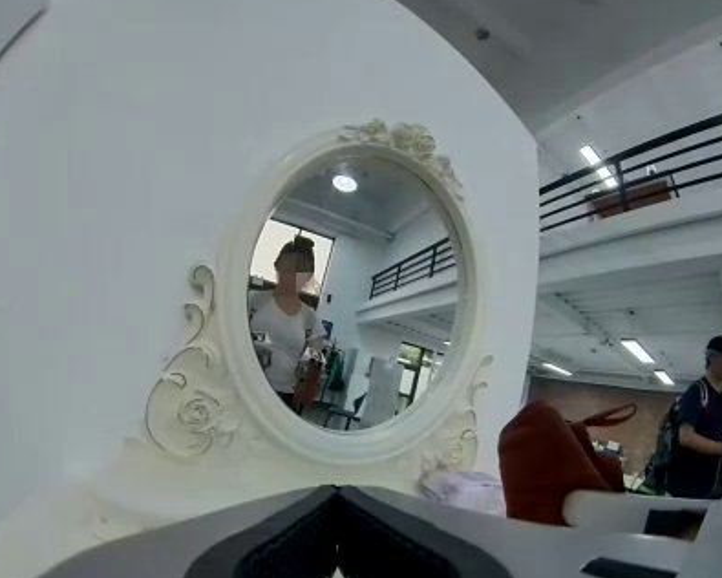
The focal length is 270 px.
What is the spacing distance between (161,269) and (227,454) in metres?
0.309

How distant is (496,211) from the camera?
27.50 inches

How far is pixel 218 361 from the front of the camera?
37.0 centimetres

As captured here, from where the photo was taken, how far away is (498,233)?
2.244 feet

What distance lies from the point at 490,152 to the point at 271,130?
0.602 m

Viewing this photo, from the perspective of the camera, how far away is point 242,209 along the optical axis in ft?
1.408

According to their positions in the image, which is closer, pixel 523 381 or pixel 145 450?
pixel 145 450

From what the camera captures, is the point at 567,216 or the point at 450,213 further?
the point at 567,216

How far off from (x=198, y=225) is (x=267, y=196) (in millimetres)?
122

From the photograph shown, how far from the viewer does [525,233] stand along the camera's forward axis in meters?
0.768

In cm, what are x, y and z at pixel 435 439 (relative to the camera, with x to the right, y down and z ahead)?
(15.7, 29.5, 49.0)

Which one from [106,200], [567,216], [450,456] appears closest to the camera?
[106,200]

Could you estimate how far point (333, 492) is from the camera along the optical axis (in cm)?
8.3

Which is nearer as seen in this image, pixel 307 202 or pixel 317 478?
pixel 317 478

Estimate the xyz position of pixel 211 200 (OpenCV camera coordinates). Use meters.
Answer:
(-0.239, -0.154, 0.416)

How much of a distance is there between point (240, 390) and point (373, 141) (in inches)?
20.73

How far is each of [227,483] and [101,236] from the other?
1.483ft

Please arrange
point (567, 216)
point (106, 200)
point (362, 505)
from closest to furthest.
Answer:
point (362, 505), point (106, 200), point (567, 216)

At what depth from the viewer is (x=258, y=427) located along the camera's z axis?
14.64 inches

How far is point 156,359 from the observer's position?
0.339 meters

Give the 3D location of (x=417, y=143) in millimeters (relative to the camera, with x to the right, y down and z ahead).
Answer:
(121, -310, 574)

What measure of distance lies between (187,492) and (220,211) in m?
0.458

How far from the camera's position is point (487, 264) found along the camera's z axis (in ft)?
2.025
